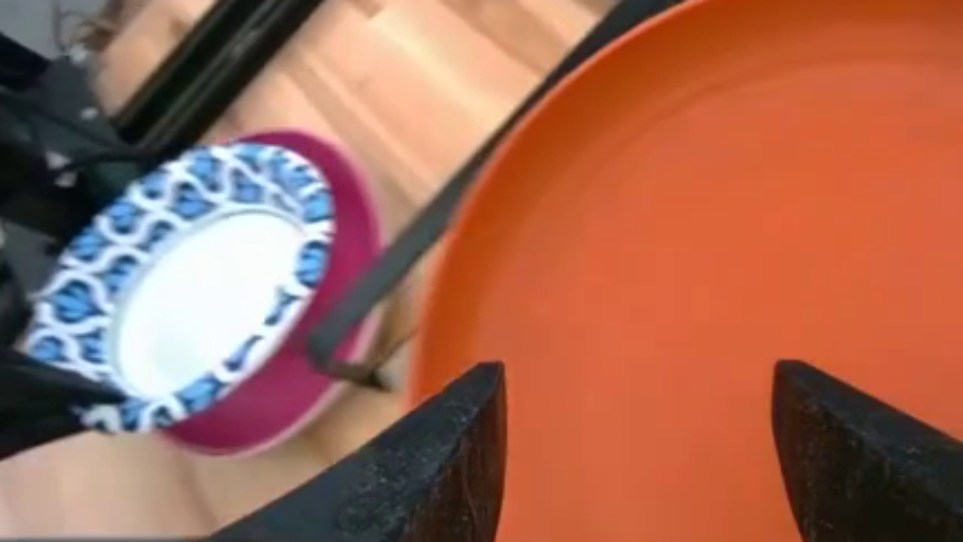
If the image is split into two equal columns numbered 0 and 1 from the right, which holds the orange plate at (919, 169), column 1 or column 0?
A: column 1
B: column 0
B
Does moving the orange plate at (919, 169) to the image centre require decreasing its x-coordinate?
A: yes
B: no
A
